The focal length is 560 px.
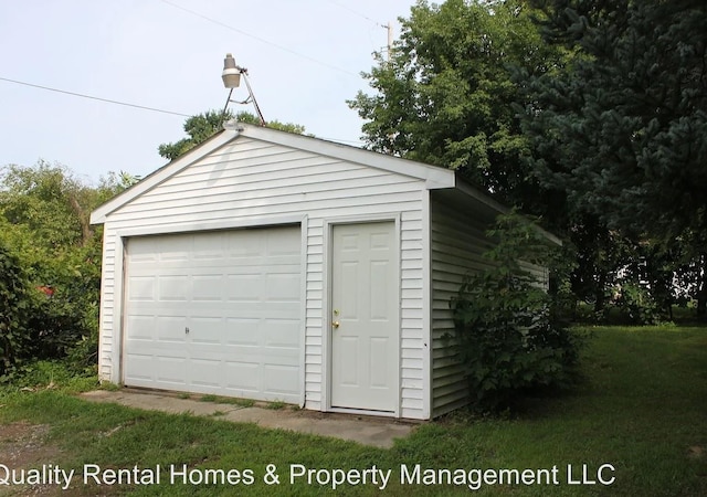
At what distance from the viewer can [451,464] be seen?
4660mm

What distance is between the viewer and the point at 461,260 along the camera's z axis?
6.97m

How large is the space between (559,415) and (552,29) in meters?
4.16

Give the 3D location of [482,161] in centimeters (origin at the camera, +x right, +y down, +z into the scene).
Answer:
(336, -226, 1458)

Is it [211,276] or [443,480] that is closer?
[443,480]

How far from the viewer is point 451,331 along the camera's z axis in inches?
257

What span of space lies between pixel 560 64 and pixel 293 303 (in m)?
10.9

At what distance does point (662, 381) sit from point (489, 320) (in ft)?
12.2

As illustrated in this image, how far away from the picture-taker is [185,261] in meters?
7.98

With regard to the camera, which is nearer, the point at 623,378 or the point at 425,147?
the point at 623,378

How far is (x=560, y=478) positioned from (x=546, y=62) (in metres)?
12.8

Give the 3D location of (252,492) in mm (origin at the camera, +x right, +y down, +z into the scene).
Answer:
(-741, 1785, 4094)

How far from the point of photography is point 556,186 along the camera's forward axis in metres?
3.84

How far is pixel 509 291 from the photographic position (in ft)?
20.2

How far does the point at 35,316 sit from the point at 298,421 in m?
5.53

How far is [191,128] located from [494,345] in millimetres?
27268

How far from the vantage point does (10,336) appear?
8.15m

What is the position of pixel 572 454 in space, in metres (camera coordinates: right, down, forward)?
(1.88, 1.77, 4.79)

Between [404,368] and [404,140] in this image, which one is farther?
[404,140]

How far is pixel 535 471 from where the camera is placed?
4418 millimetres

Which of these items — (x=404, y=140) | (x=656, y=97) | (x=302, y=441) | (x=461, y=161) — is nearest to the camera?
(x=656, y=97)

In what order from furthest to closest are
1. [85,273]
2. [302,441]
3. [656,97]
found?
[85,273] → [302,441] → [656,97]

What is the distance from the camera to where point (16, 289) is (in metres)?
8.34
